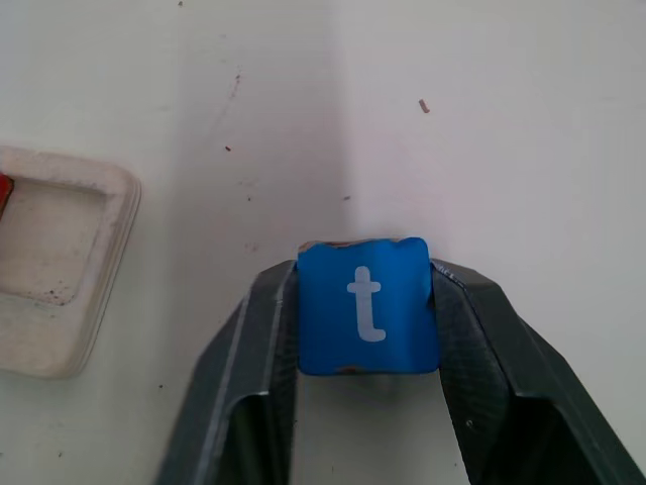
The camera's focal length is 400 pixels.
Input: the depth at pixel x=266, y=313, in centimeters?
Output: 7.3 cm.
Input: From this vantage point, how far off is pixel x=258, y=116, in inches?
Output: 4.8 in.
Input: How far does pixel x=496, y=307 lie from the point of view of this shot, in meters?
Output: 0.071 m.
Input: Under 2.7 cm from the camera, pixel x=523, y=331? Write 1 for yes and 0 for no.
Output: 0
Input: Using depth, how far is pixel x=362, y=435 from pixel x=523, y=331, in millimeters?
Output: 48 mm.
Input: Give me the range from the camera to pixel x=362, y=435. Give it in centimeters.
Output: 9.3 cm.
